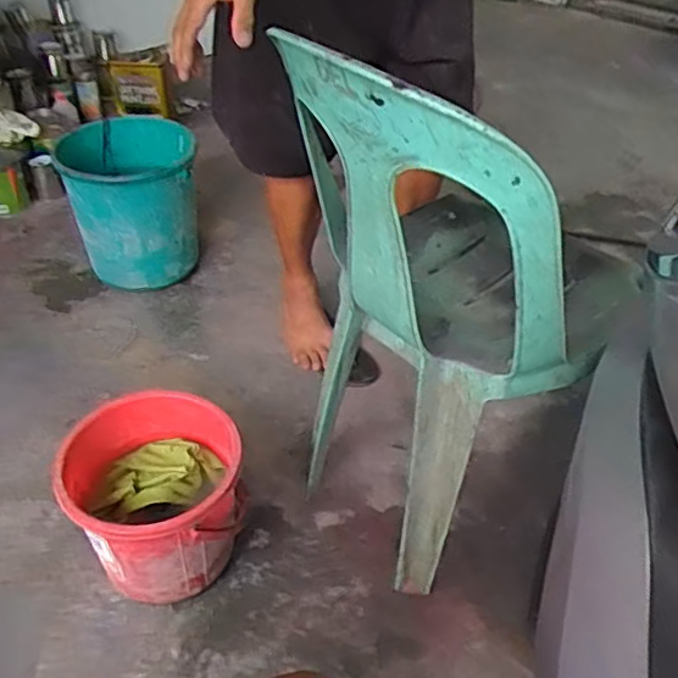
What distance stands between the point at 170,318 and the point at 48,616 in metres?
0.684

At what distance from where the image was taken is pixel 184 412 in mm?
1055

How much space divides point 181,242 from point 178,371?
301 millimetres

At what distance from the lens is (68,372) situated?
1.419 meters

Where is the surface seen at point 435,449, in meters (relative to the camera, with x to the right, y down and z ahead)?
(0.124, 0.141, 0.917)

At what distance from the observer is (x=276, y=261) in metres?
1.725

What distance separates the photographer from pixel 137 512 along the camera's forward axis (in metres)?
0.977

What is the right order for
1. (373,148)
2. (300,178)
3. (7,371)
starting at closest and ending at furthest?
(373,148)
(300,178)
(7,371)

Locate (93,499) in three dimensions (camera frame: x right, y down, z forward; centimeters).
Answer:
(-34.3, 22.4, 100.0)

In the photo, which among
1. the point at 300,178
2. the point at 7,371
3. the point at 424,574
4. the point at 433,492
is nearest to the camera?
the point at 433,492

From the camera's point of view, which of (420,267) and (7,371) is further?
(7,371)

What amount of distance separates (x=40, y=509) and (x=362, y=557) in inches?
21.03

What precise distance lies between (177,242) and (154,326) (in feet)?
0.620

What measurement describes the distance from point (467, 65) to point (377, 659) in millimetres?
903

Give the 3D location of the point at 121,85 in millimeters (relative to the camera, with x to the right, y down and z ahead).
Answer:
(-660, -768, 2174)

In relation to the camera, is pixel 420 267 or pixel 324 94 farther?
pixel 420 267

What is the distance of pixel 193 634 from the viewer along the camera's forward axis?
101.3 cm

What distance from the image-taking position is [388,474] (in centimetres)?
124.2

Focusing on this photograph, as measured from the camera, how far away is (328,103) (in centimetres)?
69.6

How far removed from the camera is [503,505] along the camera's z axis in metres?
1.179

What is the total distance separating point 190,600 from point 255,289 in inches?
31.31

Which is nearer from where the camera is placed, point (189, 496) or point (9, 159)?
point (189, 496)

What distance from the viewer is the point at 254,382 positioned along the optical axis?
1.405 meters
